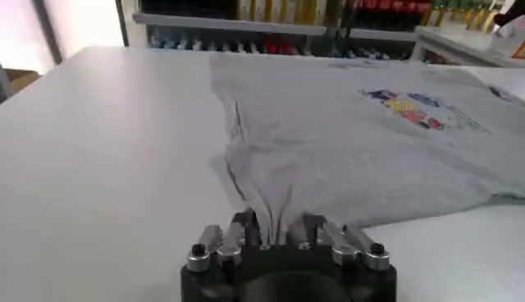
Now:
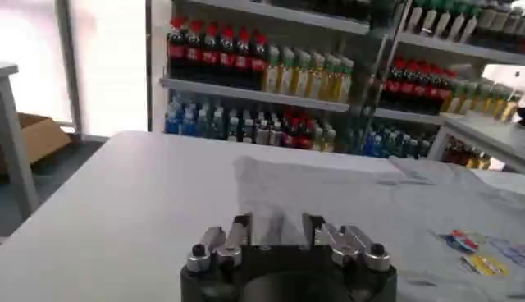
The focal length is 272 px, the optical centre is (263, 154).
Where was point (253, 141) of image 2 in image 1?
hidden
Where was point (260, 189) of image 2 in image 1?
[213, 81]
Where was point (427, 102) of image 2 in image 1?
[405, 18]
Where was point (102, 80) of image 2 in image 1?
[78, 26]
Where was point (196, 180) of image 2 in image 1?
[158, 77]
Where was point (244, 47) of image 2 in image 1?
out of view
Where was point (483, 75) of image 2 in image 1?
out of view
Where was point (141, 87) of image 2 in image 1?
[119, 30]
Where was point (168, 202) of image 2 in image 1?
[132, 91]
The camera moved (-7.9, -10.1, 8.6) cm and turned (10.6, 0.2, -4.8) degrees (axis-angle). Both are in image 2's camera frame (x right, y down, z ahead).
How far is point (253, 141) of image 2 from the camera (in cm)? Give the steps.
Same point in image 1: hidden, so can't triangulate
Depth ≈ 137.3 cm
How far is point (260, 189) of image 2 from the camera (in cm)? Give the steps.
Same point in image 1: (213, 81)
Lens distortion: small
Without the rotation = (213, 81) rotated by (-10.6, -0.2, 4.8) degrees = (218, 129)
Disparity in y = 129 − 189 = -60 px
Pixels from centre = 129 − 154 = -25 px
Depth = (focal length × move down − pixels from centre × move ahead) ÷ disparity = (272 × (-10.1) − (-25) × 8.6) ÷ (-60) = (-2747.2 − (-215)) ÷ (-60) = -2532.2 ÷ (-60) = 42.2 cm
